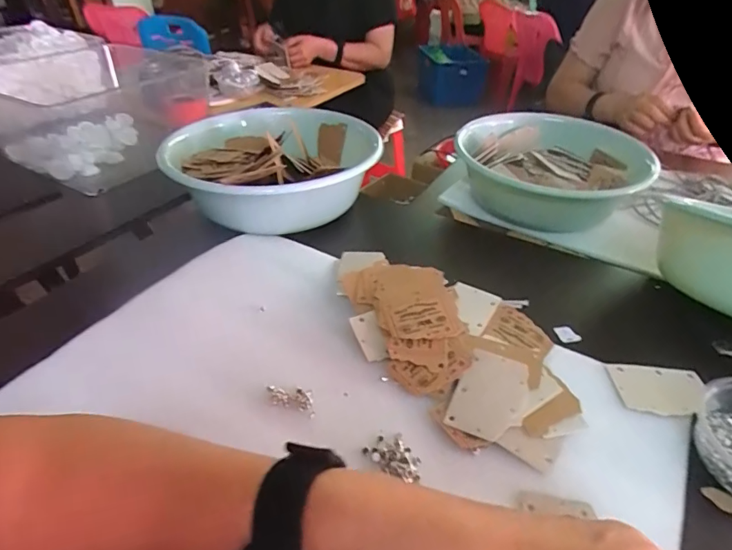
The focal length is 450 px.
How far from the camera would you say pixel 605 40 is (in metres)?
1.145

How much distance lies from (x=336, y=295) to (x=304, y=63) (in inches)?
49.57

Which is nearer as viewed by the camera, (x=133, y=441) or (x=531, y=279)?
(x=133, y=441)

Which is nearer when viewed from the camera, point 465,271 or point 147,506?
point 147,506

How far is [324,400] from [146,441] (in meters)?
0.201

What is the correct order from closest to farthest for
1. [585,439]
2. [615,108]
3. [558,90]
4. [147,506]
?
[147,506], [585,439], [615,108], [558,90]

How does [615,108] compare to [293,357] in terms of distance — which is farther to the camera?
[615,108]

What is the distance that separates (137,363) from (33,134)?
758 millimetres

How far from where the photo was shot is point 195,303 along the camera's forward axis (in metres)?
0.485

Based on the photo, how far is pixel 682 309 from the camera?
0.531 meters

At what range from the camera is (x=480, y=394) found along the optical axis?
1.279ft

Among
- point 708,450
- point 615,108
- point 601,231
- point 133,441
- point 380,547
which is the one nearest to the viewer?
point 380,547

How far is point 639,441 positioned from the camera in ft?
1.290

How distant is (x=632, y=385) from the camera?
1.382 feet

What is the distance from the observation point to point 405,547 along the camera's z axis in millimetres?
157

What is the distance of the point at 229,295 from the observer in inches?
19.44

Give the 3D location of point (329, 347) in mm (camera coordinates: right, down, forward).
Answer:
(-36, 71, 443)

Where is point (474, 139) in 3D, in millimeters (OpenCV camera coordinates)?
(192, -239, 794)

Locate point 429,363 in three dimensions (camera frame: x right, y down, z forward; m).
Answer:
(0.059, 0.082, 0.418)

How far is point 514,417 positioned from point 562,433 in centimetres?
4.1

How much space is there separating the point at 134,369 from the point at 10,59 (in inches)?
37.49

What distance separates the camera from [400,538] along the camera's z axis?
0.159 meters

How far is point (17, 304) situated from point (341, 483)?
2.029 feet
